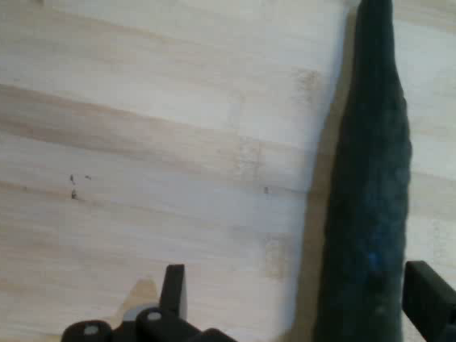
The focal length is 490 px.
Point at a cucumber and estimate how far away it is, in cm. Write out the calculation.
Pixel: (369, 210)
Edge pixels: (331, 174), (409, 181)
Span in the image = √((409 - 331)² + (181 - 174)²) = 78 px
True span ≈ 4.0 cm
Distance from the camera = focal length × true span / span in the image = 490 × 4.0 / 78 = 25.1 cm
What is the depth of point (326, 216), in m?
0.247
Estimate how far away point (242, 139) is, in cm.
25.1
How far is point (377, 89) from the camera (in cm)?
26.0
